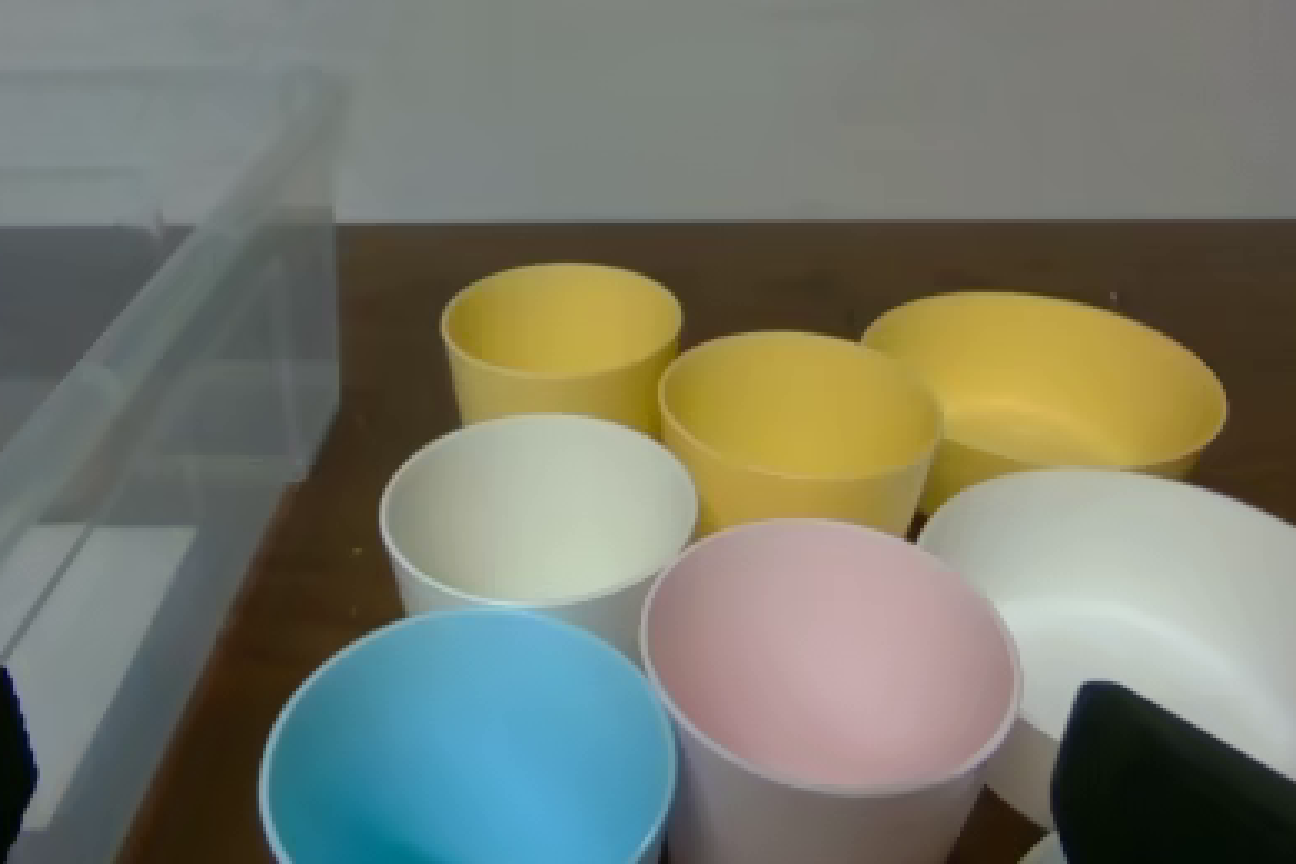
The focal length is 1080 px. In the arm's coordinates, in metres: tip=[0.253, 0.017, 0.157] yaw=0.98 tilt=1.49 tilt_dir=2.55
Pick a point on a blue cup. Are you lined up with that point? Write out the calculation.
Blue cup: at (466, 769)
Going straight down, the gripper lands: below the picture
Error right in the picture ≈ -0.025 m
Error up in the picture ≈ 0.106 m
Picture right, in the arm's axes = (cos(yaw), sin(yaw)) = (cos(0.98), sin(0.98)) = (0.557, 0.830)
Picture up, in the arm's axes = (-sin(yaw), cos(yaw)) = (-0.830, 0.557)
Move = error right × picture right + error up × picture up = -0.025 × (0.557, 0.830) + 0.106 × (-0.830, 0.557) = (-0.102, 0.038) m
Target = tip + move = (0.253, 0.017) + (-0.102, 0.038) = (0.151, 0.055) m
Length of the move = √((-0.102)² + 0.038²) = 0.109 m
Lined up (within 0.02 m)? 0.109 ≥ 0.02, so no
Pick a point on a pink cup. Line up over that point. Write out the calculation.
Pink cup: at (832, 672)
Going straight down, the gripper lands: below the picture
Error right in the picture ≈ 0.063 m
Error up in the picture ≈ 0.127 m
Picture right, in the arm's axes = (cos(yaw), sin(yaw)) = (cos(0.98), sin(0.98)) = (0.557, 0.830)
Picture up, in the arm's axes = (-sin(yaw), cos(yaw)) = (-0.830, 0.557)
Move = error right × picture right + error up × picture up = 0.063 × (0.557, 0.830) + 0.127 × (-0.830, 0.557) = (-0.070, 0.123) m
Target = tip + move = (0.253, 0.017) + (-0.070, 0.123) = (0.183, 0.140) m
Length of the move = √((-0.070)² + 0.123²) = 0.142 m
Lined up before the move (within 0.02 m)? 0.142 ≥ 0.02, so no
